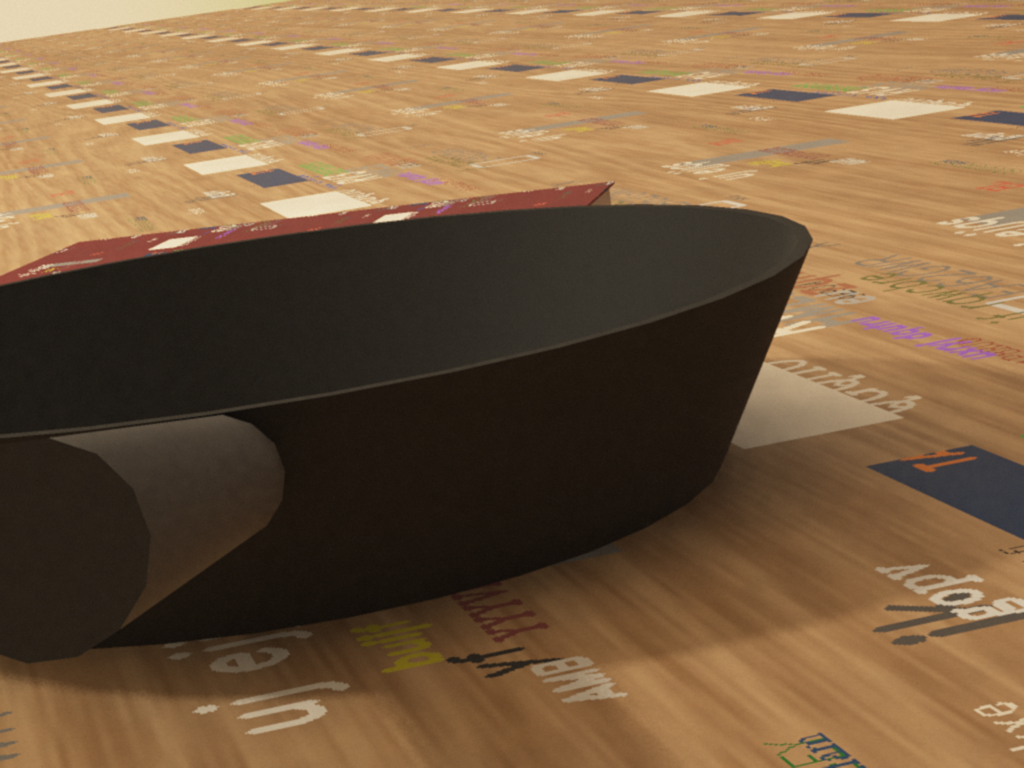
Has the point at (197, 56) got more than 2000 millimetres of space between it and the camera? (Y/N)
Y.
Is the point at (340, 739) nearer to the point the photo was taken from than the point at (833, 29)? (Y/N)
Y.
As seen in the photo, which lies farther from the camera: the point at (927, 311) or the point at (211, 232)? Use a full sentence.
Comparing the point at (211, 232) and the point at (927, 311), the more distant object is the point at (211, 232).
